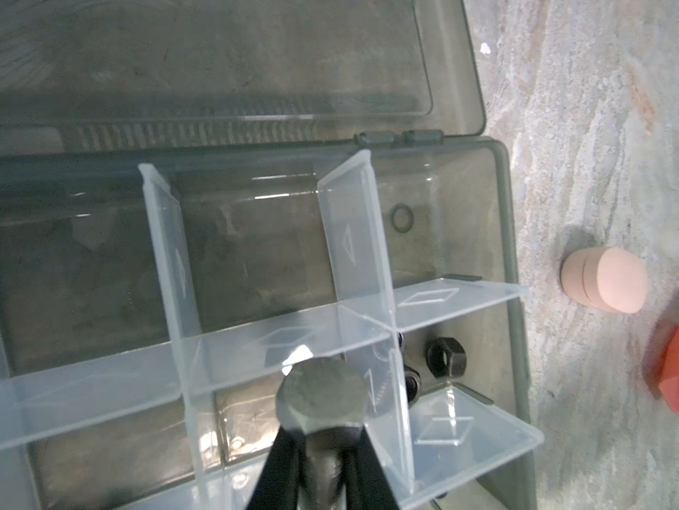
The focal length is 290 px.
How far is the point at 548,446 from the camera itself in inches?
9.06

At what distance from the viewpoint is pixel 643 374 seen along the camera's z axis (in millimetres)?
273

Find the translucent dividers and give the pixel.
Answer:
[357, 247]

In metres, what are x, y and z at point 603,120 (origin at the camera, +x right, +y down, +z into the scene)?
(0.207, -0.099, 0.245)

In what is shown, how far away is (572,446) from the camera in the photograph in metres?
0.240

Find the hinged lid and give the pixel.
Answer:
(225,66)

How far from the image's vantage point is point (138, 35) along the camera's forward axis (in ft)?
0.403

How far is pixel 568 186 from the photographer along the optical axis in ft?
0.760

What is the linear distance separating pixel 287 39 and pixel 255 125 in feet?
0.151

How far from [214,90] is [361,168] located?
3.46 inches

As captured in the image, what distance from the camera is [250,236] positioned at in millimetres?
140

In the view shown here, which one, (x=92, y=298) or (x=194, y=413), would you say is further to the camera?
(x=92, y=298)

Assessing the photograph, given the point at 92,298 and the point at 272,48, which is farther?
the point at 272,48

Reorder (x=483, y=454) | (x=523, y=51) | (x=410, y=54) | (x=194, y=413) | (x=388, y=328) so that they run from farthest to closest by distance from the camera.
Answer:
(x=523, y=51) > (x=410, y=54) > (x=483, y=454) > (x=388, y=328) > (x=194, y=413)

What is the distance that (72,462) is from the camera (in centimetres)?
11.3

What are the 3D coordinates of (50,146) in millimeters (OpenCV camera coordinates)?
(-120, -42, 111)

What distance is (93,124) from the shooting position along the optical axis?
0.116 meters

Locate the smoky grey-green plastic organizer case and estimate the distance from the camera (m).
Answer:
(505, 247), 0.144 m

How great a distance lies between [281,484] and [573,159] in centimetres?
28.1

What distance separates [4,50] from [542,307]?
1.070ft
